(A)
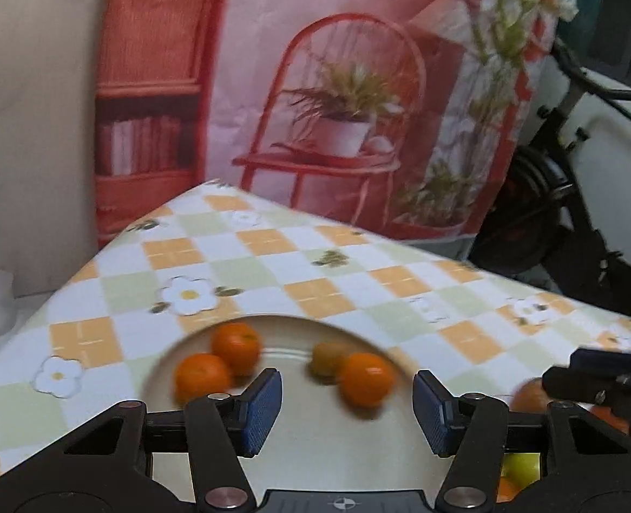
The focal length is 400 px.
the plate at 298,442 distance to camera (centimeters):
24
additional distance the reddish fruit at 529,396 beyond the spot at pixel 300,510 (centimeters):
19
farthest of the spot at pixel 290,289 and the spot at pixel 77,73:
spot at pixel 77,73
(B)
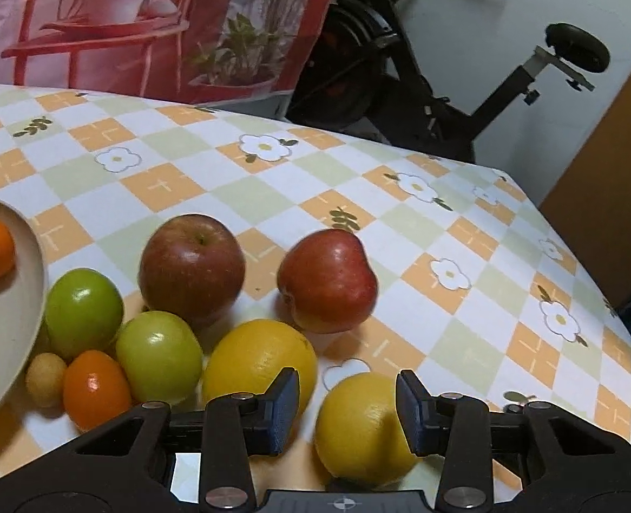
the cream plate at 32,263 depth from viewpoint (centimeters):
21
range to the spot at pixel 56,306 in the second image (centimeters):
18
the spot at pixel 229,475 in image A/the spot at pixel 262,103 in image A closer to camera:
spot at pixel 229,475 in image A
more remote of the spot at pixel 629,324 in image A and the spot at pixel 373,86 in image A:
spot at pixel 373,86 in image A
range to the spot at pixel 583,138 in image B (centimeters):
115
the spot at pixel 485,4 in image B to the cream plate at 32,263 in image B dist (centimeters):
153
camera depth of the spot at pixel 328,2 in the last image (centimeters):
112
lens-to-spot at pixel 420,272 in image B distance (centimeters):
35
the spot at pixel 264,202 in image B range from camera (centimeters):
35
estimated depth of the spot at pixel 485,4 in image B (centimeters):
116
